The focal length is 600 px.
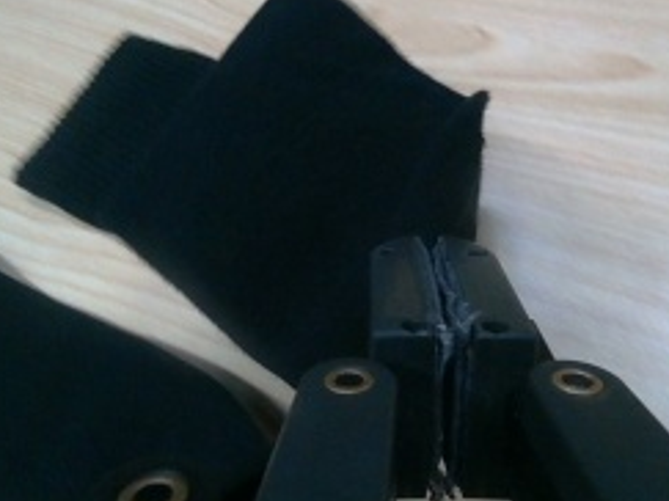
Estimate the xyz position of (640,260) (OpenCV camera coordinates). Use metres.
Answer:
(0.080, 0.003, 0.152)

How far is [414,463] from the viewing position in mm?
78

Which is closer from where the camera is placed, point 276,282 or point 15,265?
point 276,282

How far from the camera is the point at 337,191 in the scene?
18.2 centimetres

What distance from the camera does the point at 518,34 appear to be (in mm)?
196

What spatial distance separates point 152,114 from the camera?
0.217 metres

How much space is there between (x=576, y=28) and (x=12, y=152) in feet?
0.669

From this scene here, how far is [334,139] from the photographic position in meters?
0.190

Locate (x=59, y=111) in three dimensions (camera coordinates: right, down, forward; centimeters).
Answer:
(-10.3, -5.2, 23.2)

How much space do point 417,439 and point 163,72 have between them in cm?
18.7

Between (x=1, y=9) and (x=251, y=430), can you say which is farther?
(x=1, y=9)

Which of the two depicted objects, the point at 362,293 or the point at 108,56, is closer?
the point at 362,293

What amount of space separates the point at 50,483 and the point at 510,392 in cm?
13.2

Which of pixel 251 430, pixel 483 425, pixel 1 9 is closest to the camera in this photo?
pixel 483 425

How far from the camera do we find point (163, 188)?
199 millimetres

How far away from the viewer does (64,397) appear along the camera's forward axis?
0.171m

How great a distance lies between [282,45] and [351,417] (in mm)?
174

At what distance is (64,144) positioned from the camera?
221mm

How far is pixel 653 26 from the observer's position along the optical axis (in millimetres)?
185

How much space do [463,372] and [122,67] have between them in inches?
7.91

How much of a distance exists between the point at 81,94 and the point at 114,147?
3.3cm

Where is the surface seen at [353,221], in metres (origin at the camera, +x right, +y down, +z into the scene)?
(0.006, -0.008, 0.177)

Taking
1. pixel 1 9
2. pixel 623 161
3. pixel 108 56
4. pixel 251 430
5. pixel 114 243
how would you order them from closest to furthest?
pixel 251 430 → pixel 623 161 → pixel 114 243 → pixel 108 56 → pixel 1 9
